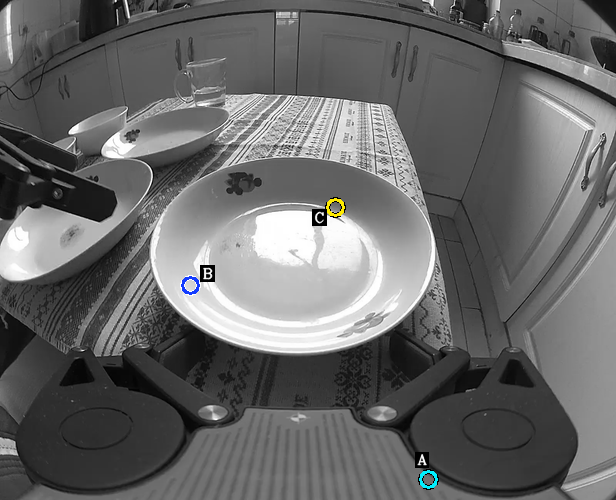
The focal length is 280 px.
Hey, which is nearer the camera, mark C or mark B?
Mark B.
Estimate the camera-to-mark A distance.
About 3.5 cm.
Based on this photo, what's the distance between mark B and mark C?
About 12.9 cm.
